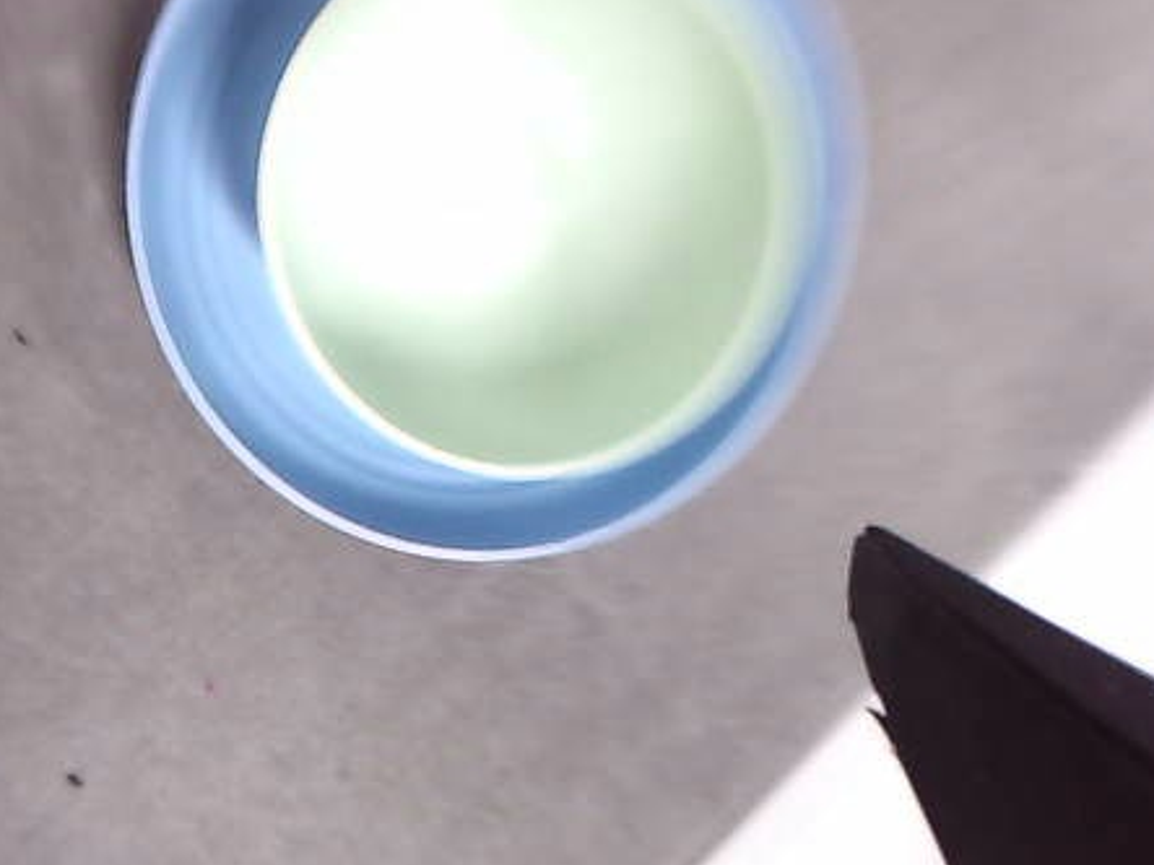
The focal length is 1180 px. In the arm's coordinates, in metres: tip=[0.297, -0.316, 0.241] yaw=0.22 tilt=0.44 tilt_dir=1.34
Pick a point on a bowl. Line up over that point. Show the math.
Bowl: pixel (523, 177)
Spot straight below the gripper: (278, 416)
Error right in the image ≈ 0.073 m
Error up in the image ≈ 0.068 m
Image right, in the arm's axes = (cos(yaw), sin(yaw)) = (cos(0.22), sin(0.22)) = (0.976, 0.218)
Image up, in the arm's axes = (-sin(yaw), cos(yaw)) = (-0.218, 0.976)
Move = error right × image right + error up × image up = 0.073 × (0.976, 0.218) + 0.068 × (-0.218, 0.976) = (0.056, 0.082) m
New position = tip + move = (0.297, -0.316) + (0.056, 0.082) = (0.353, -0.234) m
Length of the move = √(0.056² + 0.082²) = 0.099 m
Lined up already (within 0.02 m)? 0.099 ≥ 0.02, so no
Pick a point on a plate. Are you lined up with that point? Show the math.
Plate: pixel (209, 177)
Spot straight below the gripper: (278, 416)
Error right in the image ≈ -0.019 m
Error up in the image ≈ 0.066 m
Image right, in the arm's axes = (cos(yaw), sin(yaw)) = (cos(0.22), sin(0.22)) = (0.976, 0.218)
Image up, in the arm's axes = (-sin(yaw), cos(yaw)) = (-0.218, 0.976)
Move = error right × image right + error up × image up = -0.019 × (0.976, 0.218) + 0.066 × (-0.218, 0.976) = (-0.033, 0.060) m
New position = tip + move = (0.297, -0.316) + (-0.033, 0.060) = (0.264, -0.256) m
Length of the move = √((-0.033)² + 0.060²) = 0.068 m
Lined up (within 0.02 m)? 0.068 ≥ 0.02, so no
